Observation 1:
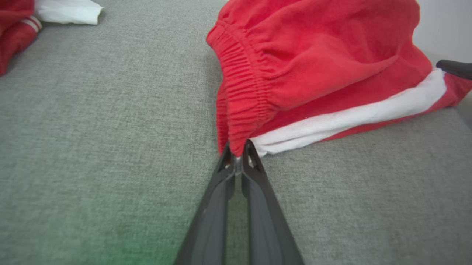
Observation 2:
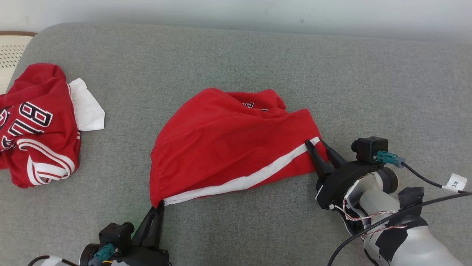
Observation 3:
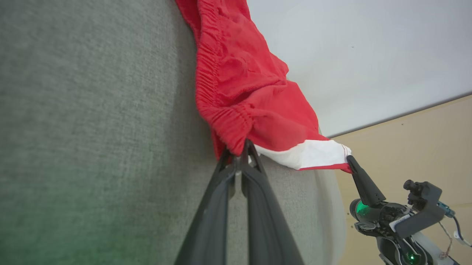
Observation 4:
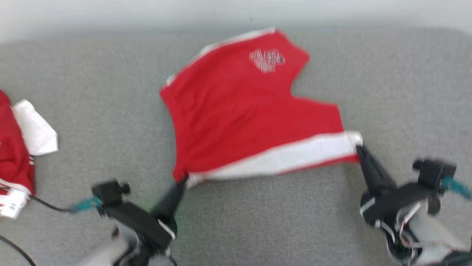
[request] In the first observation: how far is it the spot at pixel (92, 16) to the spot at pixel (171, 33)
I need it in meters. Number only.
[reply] 0.067
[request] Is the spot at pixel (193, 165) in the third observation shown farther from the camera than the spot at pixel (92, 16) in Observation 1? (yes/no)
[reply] no
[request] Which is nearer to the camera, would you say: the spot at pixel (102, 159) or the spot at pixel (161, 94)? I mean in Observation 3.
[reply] spot at pixel (102, 159)
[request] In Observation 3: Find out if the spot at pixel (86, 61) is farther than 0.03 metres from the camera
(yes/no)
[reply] yes
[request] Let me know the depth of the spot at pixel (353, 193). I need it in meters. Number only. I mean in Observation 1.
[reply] 0.100
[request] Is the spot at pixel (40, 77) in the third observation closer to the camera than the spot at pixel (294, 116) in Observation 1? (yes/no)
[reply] yes
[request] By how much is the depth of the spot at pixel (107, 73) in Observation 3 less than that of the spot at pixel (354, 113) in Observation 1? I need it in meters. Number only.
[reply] 0.037
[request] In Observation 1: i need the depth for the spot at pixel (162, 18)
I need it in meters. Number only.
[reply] 0.176
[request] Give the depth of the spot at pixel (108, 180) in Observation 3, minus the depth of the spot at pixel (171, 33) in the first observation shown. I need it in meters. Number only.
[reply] -0.085
